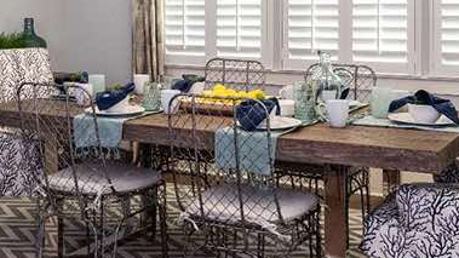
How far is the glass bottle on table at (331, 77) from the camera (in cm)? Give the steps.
Opposite edges: (324, 51), (324, 103)
Physical size ~ 24.3 cm
Size in pixels = 103 - 51 = 52 px
Focal length ~ 750 px
Distance from the camera = focal length * physical size / size in pixels = 750 * 24.3 / 52 = 350.5 cm
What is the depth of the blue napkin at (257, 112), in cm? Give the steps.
Opposite edges: (235, 110), (278, 110)
Physical size ~ 17.0 cm
Size in pixels = 278 - 235 = 43 px
Distance from the camera = focal length * physical size / size in pixels = 750 * 17.0 / 43 = 296.5 cm
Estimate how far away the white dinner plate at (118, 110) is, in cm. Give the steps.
Opposite edges: (97, 110), (144, 109)
Physical size ~ 22.0 cm
Size in pixels = sqrt((144 - 97)**2 + (110 - 109)**2) = 47 px
Distance from the camera = focal length * physical size / size in pixels = 750 * 22.0 / 47 = 351.1 cm
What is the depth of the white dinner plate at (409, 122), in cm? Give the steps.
Opposite edges: (389, 121), (458, 125)
Physical size ~ 29.2 cm
Size in pixels = sqrt((458 - 389)**2 + (125 - 121)**2) = 69 px
Distance from the camera = focal length * physical size / size in pixels = 750 * 29.2 / 69 = 317.4 cm
